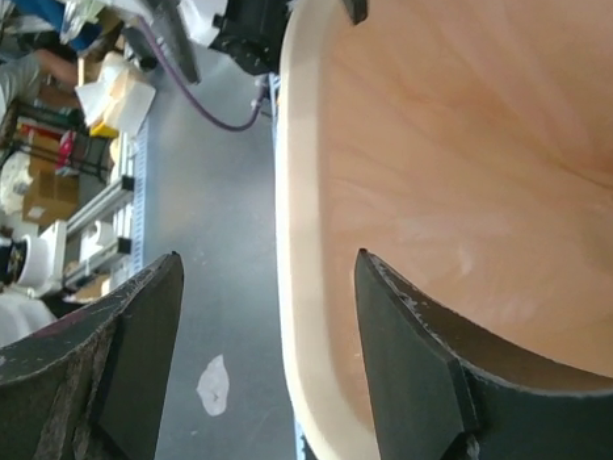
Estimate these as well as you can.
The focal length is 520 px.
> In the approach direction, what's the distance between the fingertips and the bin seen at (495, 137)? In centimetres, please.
11.2 centimeters.
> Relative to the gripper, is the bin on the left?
No
